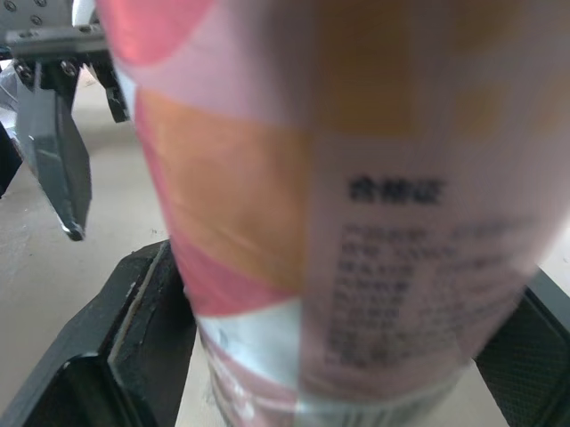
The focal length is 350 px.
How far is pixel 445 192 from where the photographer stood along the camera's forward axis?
0.129 ft

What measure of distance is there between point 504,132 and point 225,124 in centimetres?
3.1

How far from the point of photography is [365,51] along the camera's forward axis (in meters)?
0.035

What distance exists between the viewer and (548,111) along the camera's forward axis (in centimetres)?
3.8

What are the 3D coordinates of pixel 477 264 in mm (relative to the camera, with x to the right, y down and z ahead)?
(26, 7, 46)

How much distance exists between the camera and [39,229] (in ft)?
0.556

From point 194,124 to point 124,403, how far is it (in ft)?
0.155

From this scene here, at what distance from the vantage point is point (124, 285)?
0.205 ft

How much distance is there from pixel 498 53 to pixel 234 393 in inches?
2.65

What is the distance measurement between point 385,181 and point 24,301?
0.160 metres

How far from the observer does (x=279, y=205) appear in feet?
0.135

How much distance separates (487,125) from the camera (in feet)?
0.122

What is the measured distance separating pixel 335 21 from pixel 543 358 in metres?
0.066

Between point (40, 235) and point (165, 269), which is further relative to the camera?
point (40, 235)

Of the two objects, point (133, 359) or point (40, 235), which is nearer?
point (133, 359)

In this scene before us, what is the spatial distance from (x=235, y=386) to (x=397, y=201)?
46 millimetres

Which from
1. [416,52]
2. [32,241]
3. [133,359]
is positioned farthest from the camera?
[32,241]

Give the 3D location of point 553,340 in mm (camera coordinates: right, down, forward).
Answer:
(46, 21, 58)

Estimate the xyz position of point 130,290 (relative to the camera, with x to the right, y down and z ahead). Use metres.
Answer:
(-0.027, 0.013, 0.062)

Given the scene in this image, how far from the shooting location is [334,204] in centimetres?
4.0

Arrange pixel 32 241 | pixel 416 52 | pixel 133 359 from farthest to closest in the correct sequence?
1. pixel 32 241
2. pixel 133 359
3. pixel 416 52

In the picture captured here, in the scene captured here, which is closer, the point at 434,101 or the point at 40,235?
the point at 434,101

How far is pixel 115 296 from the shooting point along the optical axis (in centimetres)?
6.0
